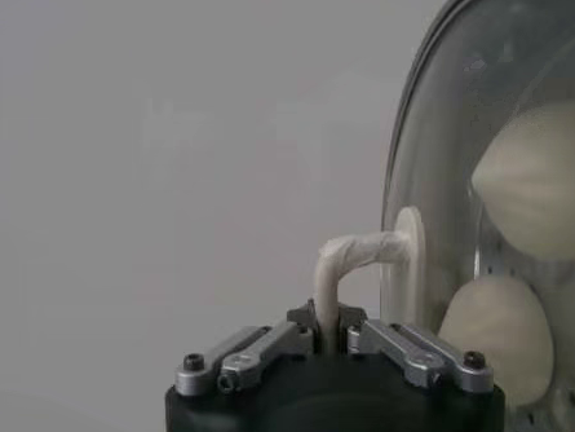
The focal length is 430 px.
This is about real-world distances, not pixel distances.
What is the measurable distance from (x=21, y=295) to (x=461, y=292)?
0.48 meters

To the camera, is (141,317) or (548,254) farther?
(141,317)

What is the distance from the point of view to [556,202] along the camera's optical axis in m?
0.18

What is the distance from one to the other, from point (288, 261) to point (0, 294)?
13.09 inches

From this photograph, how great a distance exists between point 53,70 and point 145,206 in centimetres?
20.8

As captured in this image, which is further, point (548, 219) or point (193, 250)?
point (193, 250)

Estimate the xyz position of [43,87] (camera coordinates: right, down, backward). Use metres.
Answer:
(-0.300, -0.158, -0.525)

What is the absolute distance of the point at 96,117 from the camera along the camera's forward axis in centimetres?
52.1

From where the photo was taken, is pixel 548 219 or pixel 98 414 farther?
pixel 98 414

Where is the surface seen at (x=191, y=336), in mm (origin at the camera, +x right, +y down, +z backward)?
(-110, 139, -492)

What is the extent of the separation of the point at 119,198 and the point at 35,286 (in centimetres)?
13.7

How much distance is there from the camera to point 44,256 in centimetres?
49.9

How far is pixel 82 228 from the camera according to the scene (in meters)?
0.50

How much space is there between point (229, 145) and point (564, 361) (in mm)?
403

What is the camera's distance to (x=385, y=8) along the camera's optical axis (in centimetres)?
53.3

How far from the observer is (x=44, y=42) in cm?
53.3

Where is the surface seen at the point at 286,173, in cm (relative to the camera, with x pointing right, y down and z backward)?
(-0.2, -5.1, -51.5)

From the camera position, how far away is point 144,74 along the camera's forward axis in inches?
20.82

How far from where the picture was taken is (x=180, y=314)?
1.621 ft

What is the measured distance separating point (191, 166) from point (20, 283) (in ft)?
0.78

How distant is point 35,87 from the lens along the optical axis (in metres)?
0.53
